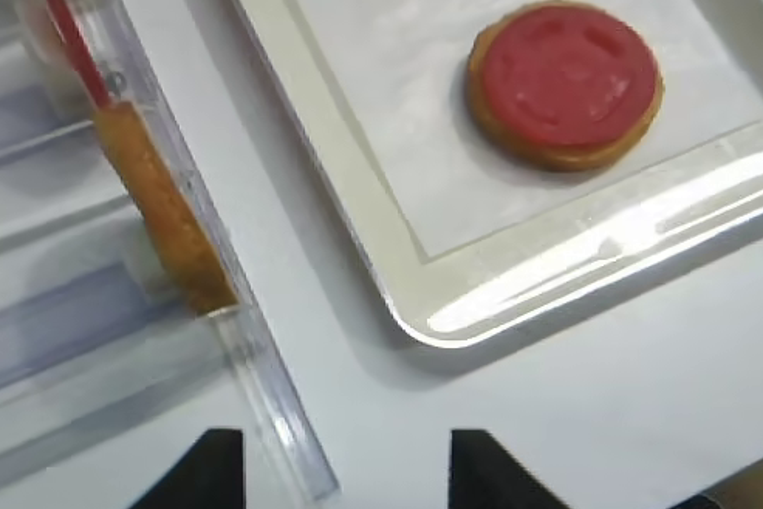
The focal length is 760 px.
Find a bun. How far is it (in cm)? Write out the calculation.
Position in the image: (565, 76)
Opposite edges: (476, 42), (647, 128)
Size in the image = sqrt((647 - 476)^2 + (128 - 42)^2) = 191 px
Real size ≈ 9.6 cm
Distance from the camera = focal length * real size / size in the image = 760 * 9.6 / 191 = 38.2 cm
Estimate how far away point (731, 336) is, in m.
0.366
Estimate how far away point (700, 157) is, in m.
0.396
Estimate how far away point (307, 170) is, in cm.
39.4
